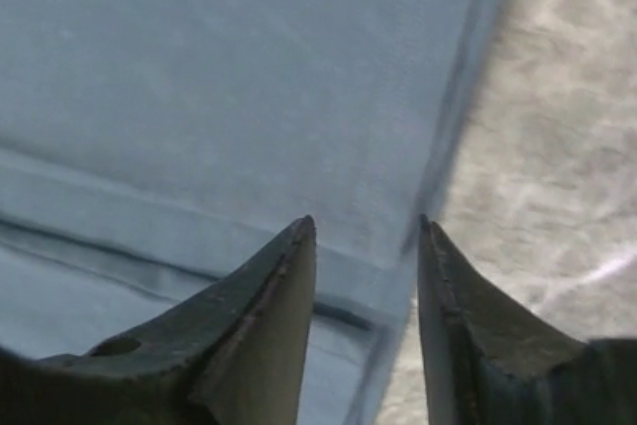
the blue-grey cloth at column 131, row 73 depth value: 22 cm
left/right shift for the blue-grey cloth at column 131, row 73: left by 8 cm
